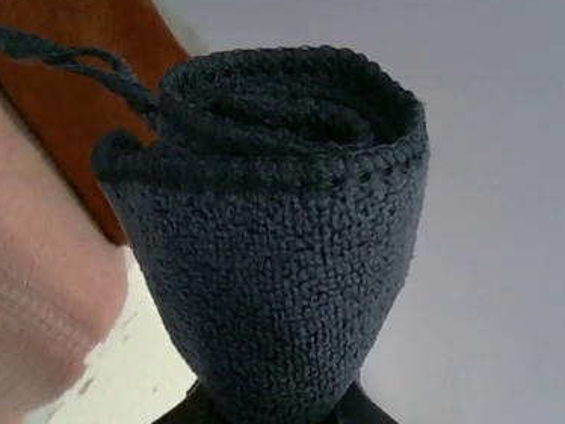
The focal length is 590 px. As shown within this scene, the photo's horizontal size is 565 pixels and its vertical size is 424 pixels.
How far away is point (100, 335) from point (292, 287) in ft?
0.532

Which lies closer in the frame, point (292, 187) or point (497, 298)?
point (292, 187)

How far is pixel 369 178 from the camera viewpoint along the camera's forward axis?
0.085m

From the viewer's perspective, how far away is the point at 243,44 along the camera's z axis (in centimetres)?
41.7

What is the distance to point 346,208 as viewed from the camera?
0.084m

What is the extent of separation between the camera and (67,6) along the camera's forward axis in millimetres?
225

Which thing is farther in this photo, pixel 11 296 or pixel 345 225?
pixel 11 296

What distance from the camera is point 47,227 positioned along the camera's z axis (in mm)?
227

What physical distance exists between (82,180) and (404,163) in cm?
19.1

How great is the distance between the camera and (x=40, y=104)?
0.782 feet

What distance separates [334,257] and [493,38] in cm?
29.4

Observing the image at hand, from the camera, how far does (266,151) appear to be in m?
0.092

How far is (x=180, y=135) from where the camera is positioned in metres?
0.098

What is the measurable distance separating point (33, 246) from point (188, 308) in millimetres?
145

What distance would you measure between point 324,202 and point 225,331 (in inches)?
1.10

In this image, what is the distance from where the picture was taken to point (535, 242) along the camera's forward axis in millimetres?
435

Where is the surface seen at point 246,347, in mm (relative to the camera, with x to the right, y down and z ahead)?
(-6, 22, 95)

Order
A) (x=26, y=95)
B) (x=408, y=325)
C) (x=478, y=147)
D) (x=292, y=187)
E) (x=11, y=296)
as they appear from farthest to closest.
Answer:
(x=408, y=325)
(x=478, y=147)
(x=26, y=95)
(x=11, y=296)
(x=292, y=187)

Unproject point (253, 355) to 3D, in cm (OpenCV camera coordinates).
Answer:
(-0.5, 2.4, 9.5)

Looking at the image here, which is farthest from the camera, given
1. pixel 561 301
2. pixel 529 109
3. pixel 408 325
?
pixel 408 325

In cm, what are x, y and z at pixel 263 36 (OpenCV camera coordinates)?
(-1.2, -11.6, 40.6)

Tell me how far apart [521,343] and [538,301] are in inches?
2.90

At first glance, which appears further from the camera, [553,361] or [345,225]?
[553,361]
